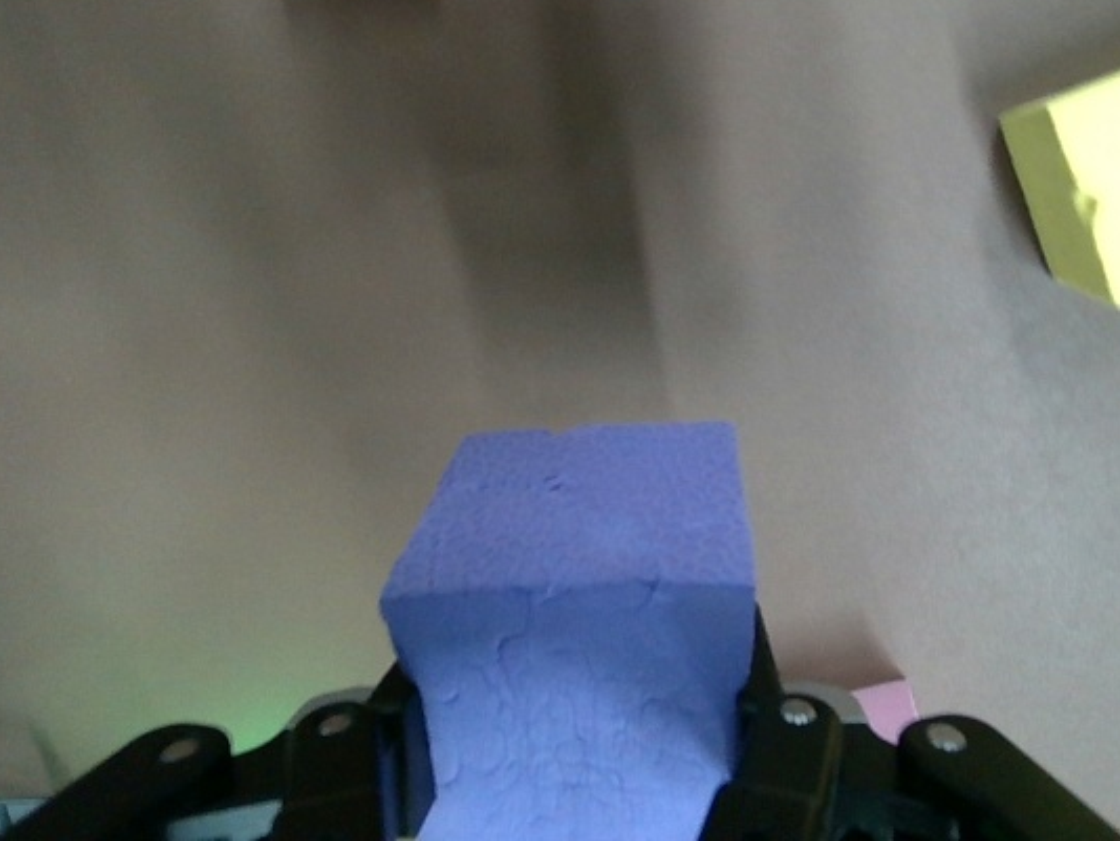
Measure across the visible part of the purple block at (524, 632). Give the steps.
True size ≈ 5.1 cm
Edge pixels: (391, 632), (751, 632)
Apparent size = 751 − 391 = 360 px
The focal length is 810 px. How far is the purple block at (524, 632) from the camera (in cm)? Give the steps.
Distance from the camera = focal length × true size / apparent size = 810 × 5.1 / 360 = 11.5 cm
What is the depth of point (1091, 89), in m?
0.208
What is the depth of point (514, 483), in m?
0.143
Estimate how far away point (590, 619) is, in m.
0.111
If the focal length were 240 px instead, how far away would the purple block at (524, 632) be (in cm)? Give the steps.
Distance from the camera = focal length × true size / apparent size = 240 × 5.1 / 360 = 3.4 cm
